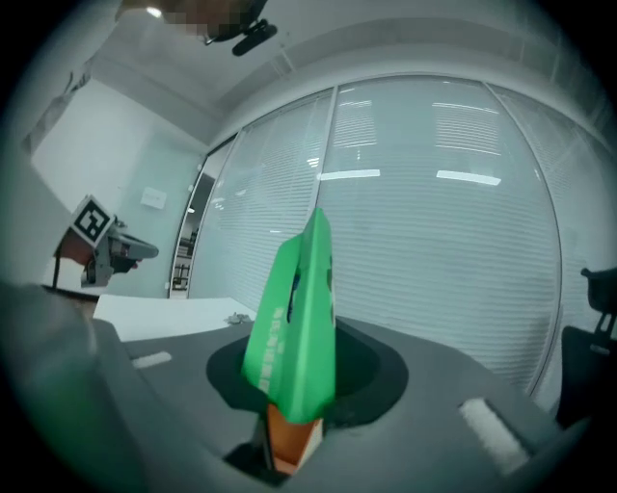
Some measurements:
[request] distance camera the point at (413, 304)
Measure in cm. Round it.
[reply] 37 cm.
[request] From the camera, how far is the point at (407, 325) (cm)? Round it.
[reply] 37 cm.
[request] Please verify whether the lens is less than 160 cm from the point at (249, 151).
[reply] Yes.
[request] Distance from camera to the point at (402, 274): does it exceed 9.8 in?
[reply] Yes.
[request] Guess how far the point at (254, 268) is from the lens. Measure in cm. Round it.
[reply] 70 cm.
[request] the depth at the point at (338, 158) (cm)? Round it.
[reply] 60 cm.
